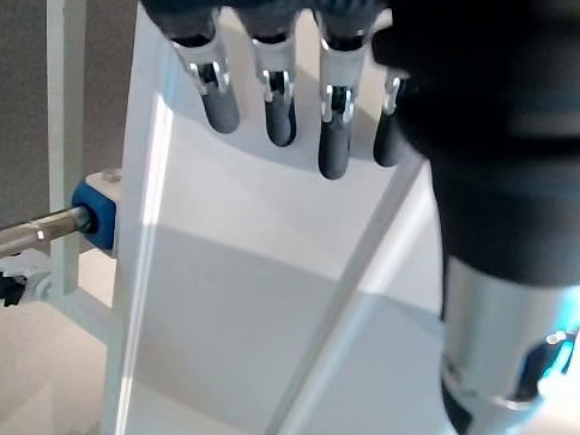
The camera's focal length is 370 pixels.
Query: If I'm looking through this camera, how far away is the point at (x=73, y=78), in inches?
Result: 17.7 inches
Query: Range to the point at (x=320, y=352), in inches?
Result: 7.0 inches
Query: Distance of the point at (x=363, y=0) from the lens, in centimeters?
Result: 7.6 centimeters
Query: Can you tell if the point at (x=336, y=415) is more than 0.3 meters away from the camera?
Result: no
